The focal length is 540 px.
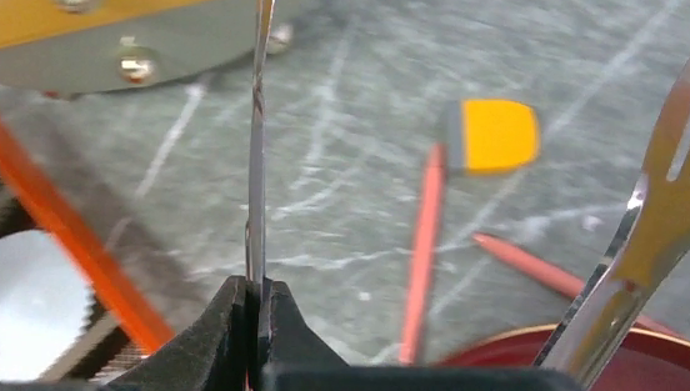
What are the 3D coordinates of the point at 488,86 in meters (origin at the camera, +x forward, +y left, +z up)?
(0.362, -0.090, 0.069)

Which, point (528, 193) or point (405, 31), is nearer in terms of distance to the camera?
point (528, 193)

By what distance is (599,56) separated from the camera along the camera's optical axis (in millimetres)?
365

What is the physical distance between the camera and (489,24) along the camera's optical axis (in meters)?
0.372

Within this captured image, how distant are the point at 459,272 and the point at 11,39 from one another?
0.921ft

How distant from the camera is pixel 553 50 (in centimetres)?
36.6

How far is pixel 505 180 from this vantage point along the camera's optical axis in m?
0.347

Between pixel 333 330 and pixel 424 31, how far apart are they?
20.3 cm

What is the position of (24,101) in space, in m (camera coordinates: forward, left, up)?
(0.368, 0.230, 0.068)

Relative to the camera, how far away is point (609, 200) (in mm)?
343

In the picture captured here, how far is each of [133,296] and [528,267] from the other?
0.766 ft

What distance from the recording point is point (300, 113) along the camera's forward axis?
0.361 meters

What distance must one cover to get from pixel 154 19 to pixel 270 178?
0.121 metres

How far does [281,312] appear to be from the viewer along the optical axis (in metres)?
0.115

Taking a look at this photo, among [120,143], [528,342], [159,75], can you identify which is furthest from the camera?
[120,143]

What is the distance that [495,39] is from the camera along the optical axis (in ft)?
1.212

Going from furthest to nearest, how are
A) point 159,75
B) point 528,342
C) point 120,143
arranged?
point 120,143 > point 159,75 > point 528,342

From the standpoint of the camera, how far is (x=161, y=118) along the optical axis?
14.28 inches

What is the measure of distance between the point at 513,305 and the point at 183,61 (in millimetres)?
246

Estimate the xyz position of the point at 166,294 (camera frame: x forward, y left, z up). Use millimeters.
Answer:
(334, 114, -63)

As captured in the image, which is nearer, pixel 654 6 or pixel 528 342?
pixel 528 342

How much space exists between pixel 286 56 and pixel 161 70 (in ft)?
0.279

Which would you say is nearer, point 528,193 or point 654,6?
point 528,193
